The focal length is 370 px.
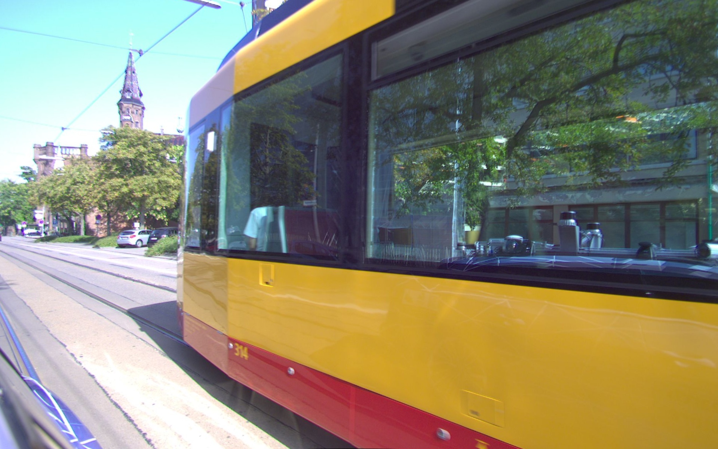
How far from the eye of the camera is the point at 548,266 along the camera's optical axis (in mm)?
3698

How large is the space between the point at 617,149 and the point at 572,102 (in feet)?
1.85

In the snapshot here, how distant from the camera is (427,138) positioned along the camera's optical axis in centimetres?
466

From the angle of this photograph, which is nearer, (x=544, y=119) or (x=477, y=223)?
(x=477, y=223)

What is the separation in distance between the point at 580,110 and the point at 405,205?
200 centimetres

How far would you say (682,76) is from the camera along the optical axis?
2.84 metres

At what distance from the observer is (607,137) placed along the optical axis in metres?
3.39

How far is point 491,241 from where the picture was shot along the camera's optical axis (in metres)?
1.57

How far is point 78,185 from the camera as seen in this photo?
4954 centimetres

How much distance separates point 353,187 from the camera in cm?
204

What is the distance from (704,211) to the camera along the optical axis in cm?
142

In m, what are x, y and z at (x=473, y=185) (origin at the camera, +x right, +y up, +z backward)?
(0.51, 0.16, -1.59)

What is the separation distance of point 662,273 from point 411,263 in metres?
2.11

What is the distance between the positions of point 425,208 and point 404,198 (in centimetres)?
28

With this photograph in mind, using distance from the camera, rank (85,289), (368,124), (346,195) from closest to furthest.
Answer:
1. (368,124)
2. (346,195)
3. (85,289)

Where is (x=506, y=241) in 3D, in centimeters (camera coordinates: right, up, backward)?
(62, -7, -152)

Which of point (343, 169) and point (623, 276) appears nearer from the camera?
point (343, 169)

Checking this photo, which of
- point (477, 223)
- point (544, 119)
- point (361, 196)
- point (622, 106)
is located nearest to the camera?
point (477, 223)

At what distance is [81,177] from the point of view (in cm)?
4833

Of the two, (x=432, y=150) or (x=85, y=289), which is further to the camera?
(x=85, y=289)

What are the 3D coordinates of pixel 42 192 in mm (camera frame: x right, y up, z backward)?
(-39262, 3819, -47044)

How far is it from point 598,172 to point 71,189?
191 ft

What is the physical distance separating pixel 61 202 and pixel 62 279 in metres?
47.2
